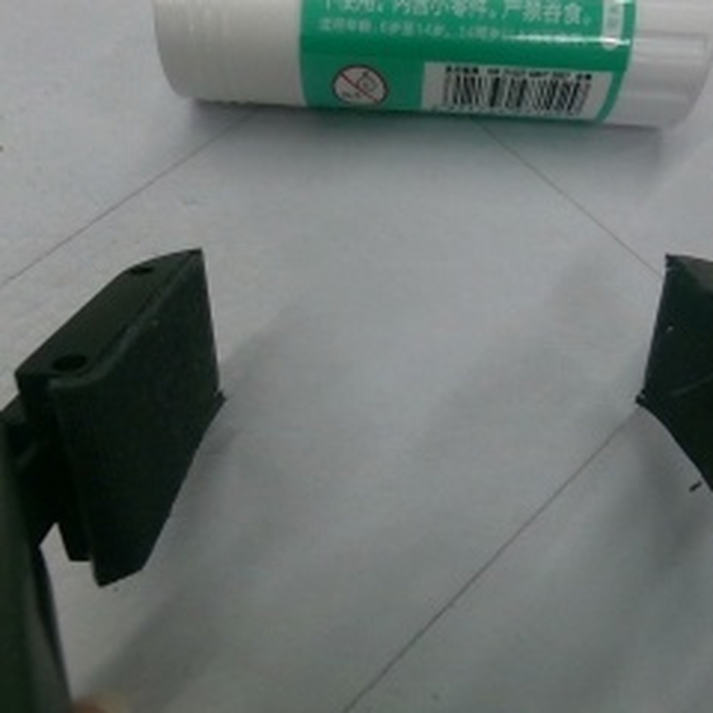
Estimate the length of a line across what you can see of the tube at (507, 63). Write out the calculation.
Physical size: about 9.6 cm
Edge pixels: (164, 63), (708, 63)
Apparent size = 708 - 164 = 544 px
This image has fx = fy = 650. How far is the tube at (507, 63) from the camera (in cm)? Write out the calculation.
Depth = focal length * physical size / apparent size = 650 * 9.6 / 544 = 11.5 cm
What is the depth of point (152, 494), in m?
0.083
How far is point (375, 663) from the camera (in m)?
0.097
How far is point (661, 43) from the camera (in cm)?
10.8
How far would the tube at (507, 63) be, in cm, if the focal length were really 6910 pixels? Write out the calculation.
Depth = focal length * physical size / apparent size = 6910 * 9.6 / 544 = 121.9 cm
